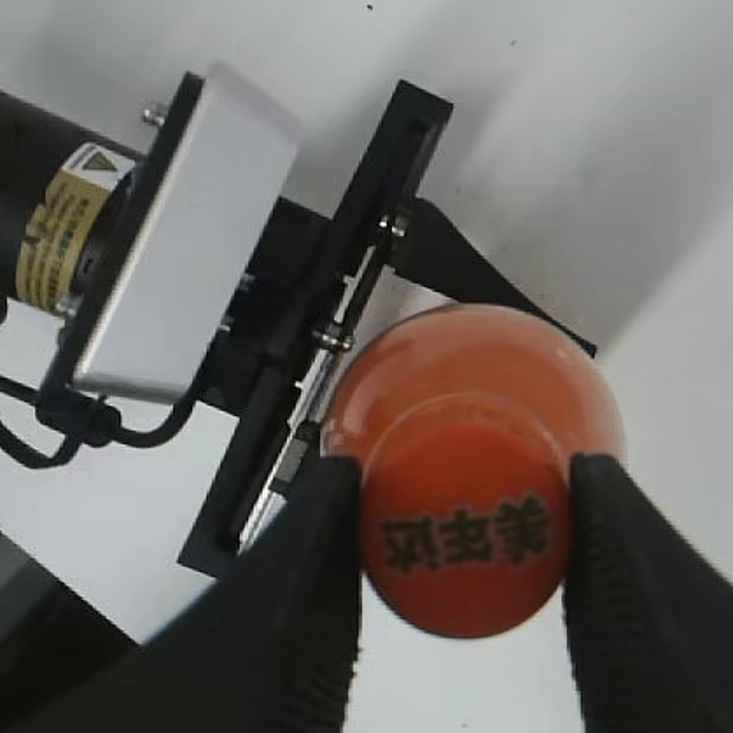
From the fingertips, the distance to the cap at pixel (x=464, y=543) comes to 0.8 cm.
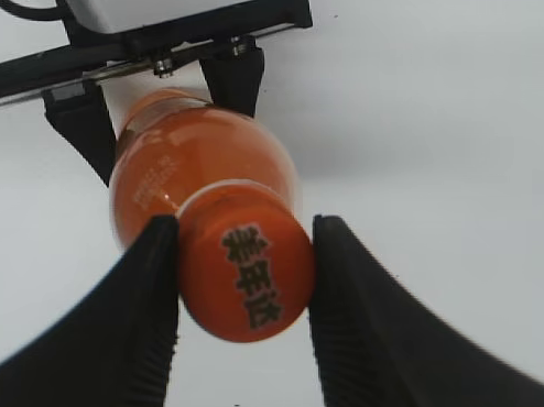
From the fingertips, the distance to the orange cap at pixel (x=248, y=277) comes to 1.3 cm.
